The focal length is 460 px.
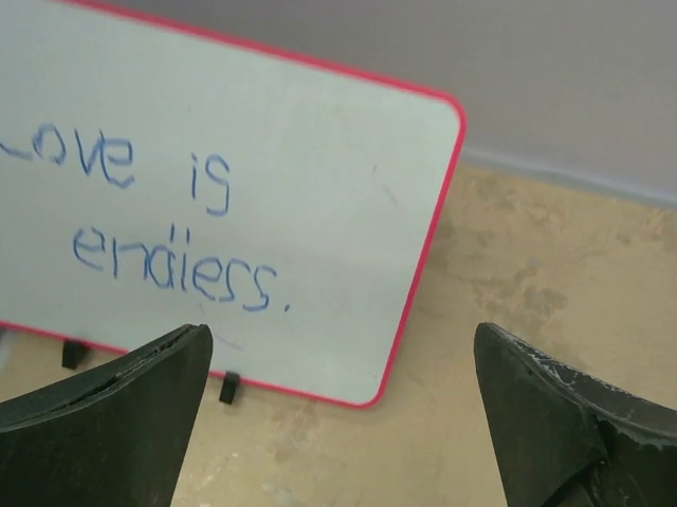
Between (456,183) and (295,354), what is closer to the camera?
(295,354)

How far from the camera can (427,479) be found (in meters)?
0.45

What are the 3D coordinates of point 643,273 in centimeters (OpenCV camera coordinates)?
(42.0, 2.7, 59.8)

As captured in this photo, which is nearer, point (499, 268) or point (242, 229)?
point (242, 229)

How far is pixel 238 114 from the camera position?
0.36 metres

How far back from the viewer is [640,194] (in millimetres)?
659

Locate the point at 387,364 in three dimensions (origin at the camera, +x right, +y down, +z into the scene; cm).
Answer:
(4.6, 10.4, 42.3)

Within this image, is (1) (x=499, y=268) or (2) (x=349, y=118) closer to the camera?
(2) (x=349, y=118)

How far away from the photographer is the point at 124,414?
9.7cm

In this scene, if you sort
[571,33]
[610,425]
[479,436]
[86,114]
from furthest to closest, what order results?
1. [571,33]
2. [479,436]
3. [86,114]
4. [610,425]

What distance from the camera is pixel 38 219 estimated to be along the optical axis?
1.341 feet

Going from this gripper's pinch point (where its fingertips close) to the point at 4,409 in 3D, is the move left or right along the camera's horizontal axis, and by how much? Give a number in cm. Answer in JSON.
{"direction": "left", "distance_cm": 5.7}

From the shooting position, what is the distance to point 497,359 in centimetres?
12.0

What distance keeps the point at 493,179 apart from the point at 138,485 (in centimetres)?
61.8

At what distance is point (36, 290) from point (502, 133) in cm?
58.0

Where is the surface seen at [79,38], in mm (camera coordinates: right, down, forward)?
(-196, -164, 356)

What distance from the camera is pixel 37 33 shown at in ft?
1.18

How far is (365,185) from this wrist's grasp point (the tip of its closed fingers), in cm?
23.5

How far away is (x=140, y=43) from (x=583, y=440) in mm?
388

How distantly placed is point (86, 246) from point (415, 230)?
28.9 cm

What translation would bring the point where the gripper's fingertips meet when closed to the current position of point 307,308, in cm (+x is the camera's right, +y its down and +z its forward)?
(-2.8, 2.4, 26.3)

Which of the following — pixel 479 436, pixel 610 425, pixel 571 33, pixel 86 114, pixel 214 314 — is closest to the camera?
pixel 610 425

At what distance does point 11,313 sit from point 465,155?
571 millimetres

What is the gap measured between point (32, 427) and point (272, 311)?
1.136 ft

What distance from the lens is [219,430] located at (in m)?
0.45

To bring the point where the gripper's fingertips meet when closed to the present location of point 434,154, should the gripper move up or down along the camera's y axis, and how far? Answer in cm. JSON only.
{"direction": "up", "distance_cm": 10.3}

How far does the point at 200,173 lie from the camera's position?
1.249ft
